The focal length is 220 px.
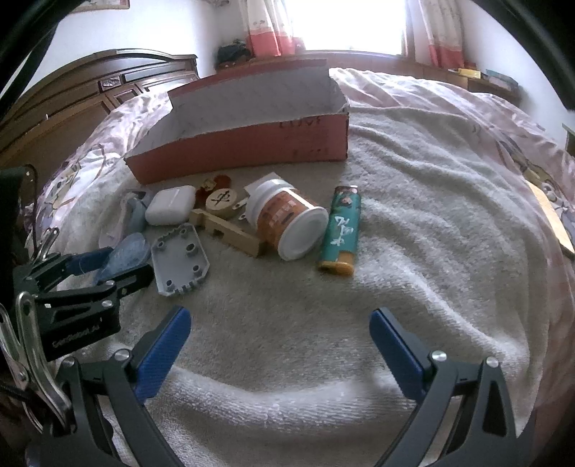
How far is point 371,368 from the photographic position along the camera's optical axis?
3.88 inches

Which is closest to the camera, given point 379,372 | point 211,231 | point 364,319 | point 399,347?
point 399,347

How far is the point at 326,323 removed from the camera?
12.1 cm

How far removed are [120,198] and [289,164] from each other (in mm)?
240

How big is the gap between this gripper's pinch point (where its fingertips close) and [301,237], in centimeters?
4.4

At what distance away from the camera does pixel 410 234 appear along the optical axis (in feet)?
0.47

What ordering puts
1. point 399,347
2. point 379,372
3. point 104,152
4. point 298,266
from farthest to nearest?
point 104,152
point 298,266
point 379,372
point 399,347

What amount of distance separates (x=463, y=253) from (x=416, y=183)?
0.277 ft

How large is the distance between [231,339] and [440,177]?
235mm

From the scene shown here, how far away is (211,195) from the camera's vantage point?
19.0 cm

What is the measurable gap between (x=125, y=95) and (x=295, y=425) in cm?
149.5

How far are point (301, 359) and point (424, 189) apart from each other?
0.595 ft

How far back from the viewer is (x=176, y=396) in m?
0.09

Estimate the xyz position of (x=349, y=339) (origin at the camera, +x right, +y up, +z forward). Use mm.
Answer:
(40, -53, 113)

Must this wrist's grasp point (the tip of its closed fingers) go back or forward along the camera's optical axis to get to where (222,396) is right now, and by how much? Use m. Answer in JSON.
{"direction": "back", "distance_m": 0.040}

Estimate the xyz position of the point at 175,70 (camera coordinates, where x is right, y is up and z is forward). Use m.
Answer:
(-0.846, 1.444, 1.224)

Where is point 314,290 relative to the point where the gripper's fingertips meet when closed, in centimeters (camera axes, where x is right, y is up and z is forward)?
(2.1, 0.9, 0.5)

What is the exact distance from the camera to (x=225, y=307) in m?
0.14

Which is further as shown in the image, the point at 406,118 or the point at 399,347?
the point at 406,118

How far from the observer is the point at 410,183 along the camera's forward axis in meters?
0.18

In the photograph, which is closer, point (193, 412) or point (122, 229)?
point (193, 412)

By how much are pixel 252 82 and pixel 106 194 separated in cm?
28.5

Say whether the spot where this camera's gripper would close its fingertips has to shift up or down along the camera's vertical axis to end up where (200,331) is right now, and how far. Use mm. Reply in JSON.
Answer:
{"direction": "down", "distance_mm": 20}

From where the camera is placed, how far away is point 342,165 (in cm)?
20.6

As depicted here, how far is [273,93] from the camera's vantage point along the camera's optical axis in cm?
27.6

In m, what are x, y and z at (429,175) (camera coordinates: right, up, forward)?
(0.153, 0.071, 0.176)

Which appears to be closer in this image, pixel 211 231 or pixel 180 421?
pixel 180 421
